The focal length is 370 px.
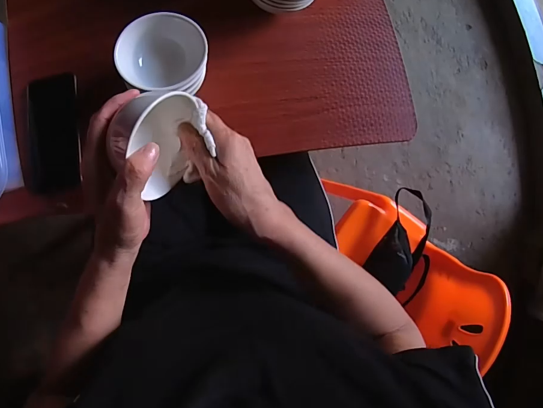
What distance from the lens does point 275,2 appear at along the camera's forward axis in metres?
0.413

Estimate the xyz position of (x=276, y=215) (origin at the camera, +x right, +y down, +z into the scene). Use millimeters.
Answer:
(4, 10, 341)

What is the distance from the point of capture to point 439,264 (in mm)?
803

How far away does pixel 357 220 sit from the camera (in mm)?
783

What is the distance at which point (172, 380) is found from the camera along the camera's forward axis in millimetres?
230

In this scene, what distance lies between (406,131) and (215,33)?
0.989 feet

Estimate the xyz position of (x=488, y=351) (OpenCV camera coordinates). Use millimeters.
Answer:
(461, 266, 613)

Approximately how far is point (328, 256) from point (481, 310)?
52.5cm

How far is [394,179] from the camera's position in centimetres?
110.4

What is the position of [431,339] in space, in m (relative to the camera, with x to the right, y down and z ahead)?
(0.361, 0.269, 0.706)

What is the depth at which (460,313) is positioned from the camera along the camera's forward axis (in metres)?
0.705

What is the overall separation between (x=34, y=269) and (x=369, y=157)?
0.984 m

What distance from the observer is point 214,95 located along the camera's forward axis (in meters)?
0.470

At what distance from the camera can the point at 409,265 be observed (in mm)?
753

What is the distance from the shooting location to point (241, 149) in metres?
0.328
